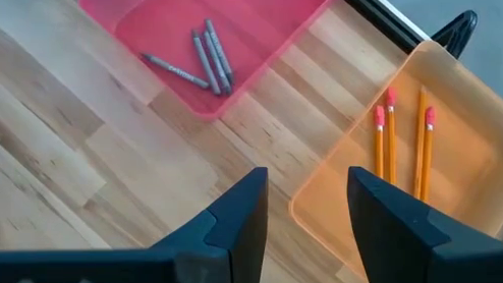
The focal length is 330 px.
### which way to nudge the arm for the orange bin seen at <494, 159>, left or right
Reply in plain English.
The side of the gripper that the orange bin seen at <494, 159> is on is the right.

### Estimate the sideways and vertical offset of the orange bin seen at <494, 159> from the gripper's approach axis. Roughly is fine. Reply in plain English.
The alignment correction needed for the orange bin seen at <494, 159> in the gripper's own frame is 26 centimeters right and 14 centimeters down.

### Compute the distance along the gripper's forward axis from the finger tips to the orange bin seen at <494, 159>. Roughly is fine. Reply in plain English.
The fingertips would draw level with the orange bin seen at <494, 159> after a forward move of 29 centimeters.

